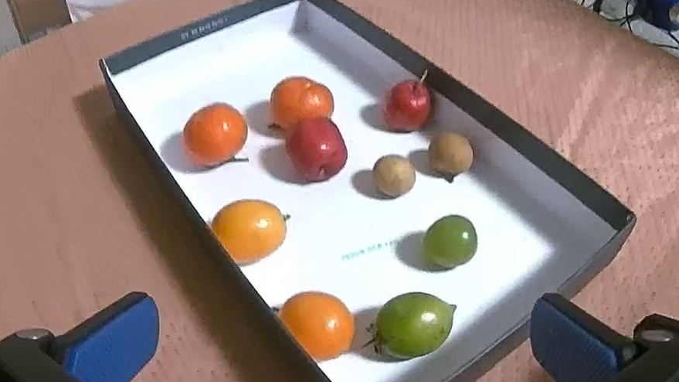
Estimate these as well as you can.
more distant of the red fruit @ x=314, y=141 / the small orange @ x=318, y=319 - the red fruit
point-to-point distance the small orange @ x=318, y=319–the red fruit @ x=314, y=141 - 11.3 centimeters
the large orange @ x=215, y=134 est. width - 3.9 centimeters
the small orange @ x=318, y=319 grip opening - 3.4 centimeters
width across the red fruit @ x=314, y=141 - 3.2 centimeters
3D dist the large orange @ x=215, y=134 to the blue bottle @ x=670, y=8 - 123.4 centimeters
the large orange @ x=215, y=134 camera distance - 33.0 centimeters
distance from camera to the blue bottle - 117.0 centimeters
